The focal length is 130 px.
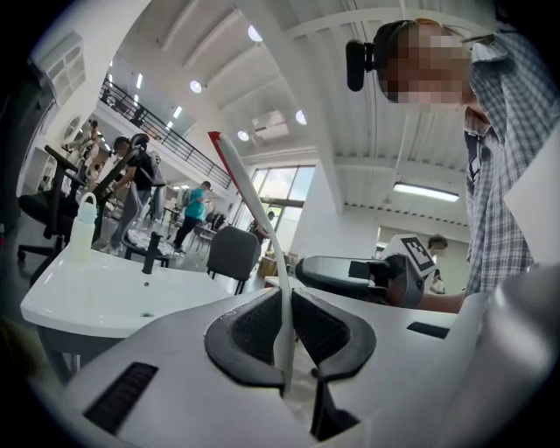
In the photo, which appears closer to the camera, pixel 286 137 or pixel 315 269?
pixel 315 269

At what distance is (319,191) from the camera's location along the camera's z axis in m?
4.22

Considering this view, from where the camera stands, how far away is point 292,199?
495.2cm

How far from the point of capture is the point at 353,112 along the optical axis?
126.5 centimetres

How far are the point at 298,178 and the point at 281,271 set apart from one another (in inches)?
210.18

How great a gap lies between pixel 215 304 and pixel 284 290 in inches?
2.10

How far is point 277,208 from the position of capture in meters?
5.15

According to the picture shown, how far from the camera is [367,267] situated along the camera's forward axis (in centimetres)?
12.7

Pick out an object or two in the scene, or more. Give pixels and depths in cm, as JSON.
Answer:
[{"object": "squeegee", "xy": [255, 202], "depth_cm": 11.5}]

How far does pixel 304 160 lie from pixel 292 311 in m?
5.47

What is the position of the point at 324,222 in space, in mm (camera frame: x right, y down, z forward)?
(1191, -1, 3833)

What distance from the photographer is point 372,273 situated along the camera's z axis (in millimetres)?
134

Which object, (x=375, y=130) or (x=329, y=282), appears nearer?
(x=329, y=282)

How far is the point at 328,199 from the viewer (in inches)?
157.03

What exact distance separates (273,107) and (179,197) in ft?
13.82

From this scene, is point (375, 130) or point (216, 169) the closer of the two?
point (375, 130)

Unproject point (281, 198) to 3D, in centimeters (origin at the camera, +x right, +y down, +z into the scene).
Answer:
(-10.1, -96.9, 516.9)

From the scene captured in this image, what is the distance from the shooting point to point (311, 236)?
153.15 inches
